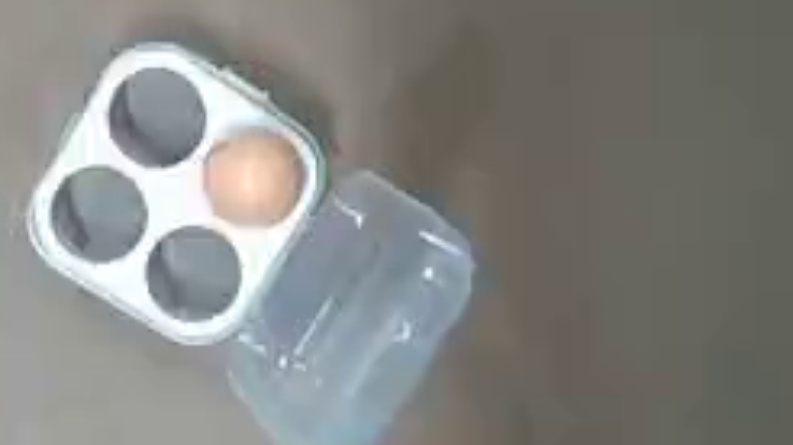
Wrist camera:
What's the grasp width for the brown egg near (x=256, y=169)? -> Best guess: 4.0 cm.
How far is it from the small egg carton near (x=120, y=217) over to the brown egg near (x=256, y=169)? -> ~7.4 cm
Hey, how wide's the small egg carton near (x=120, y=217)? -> 10.3 cm wide.
